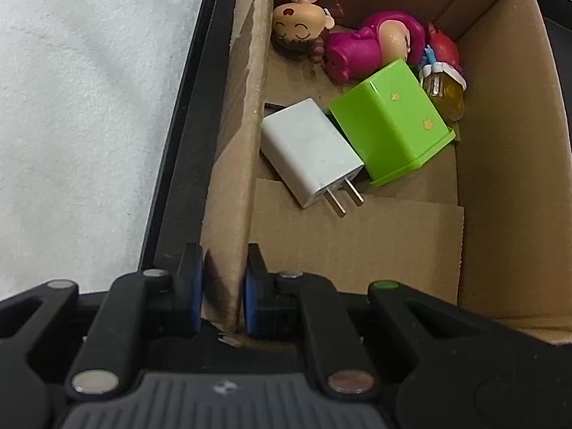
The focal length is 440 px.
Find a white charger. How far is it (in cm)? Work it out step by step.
Location: (301, 143)
Endpoints: (284, 181), (344, 138)
Apparent size = sqrt((344 - 284)^2 + (181 - 138)^2) = 74 px
Physical size ≈ 3.6 cm
Depth = focal length * physical size / apparent size = 440 * 3.6 / 74 = 21.4 cm
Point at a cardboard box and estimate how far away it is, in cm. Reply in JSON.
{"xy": [480, 228], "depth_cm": 19.9}
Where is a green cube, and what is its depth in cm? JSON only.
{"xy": [389, 120], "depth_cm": 18.7}
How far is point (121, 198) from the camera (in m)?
0.21
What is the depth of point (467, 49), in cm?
23.1
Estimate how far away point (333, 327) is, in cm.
7.5
